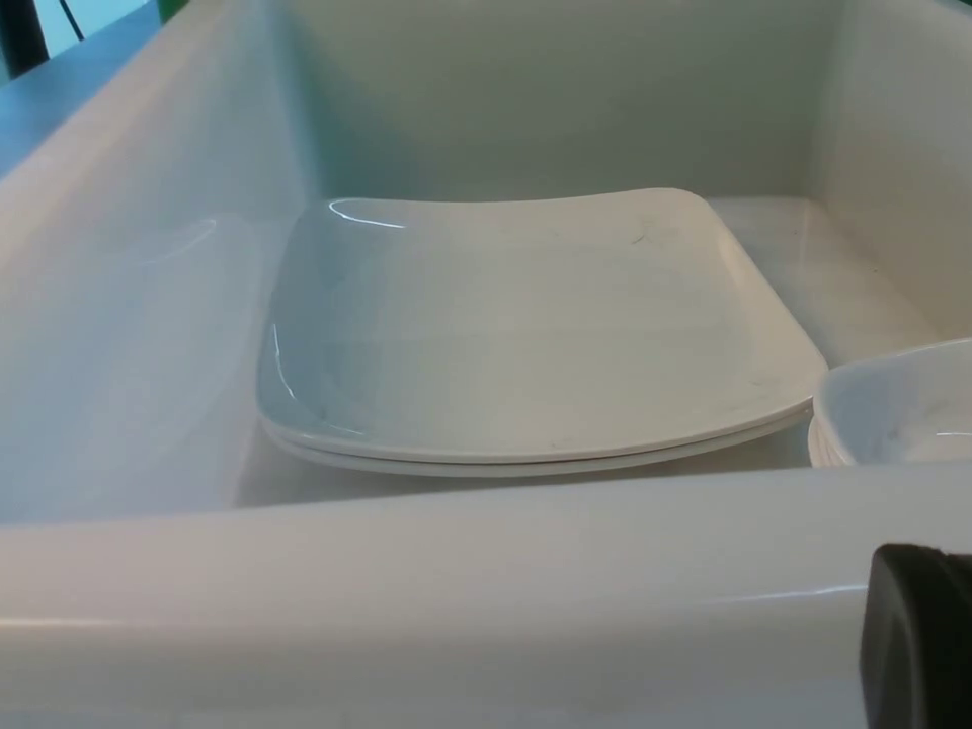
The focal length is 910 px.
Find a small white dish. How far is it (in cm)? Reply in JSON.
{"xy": [543, 330], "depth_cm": 45.6}
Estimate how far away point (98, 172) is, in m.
0.272
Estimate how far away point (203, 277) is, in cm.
35.3
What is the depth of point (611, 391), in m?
0.412
